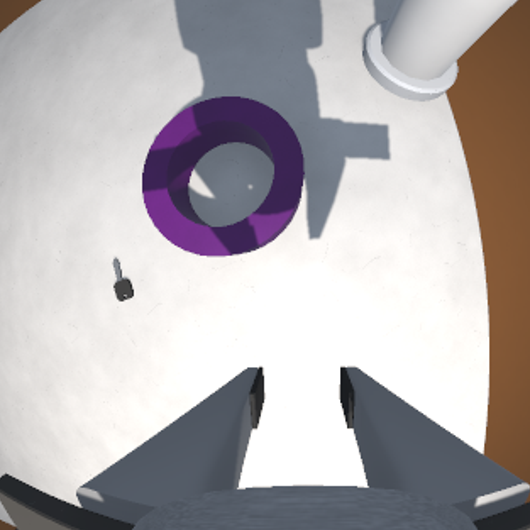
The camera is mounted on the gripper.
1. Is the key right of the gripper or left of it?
left
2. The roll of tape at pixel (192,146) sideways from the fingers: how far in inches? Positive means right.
-3.3
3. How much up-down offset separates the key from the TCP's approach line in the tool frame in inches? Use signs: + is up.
1.2
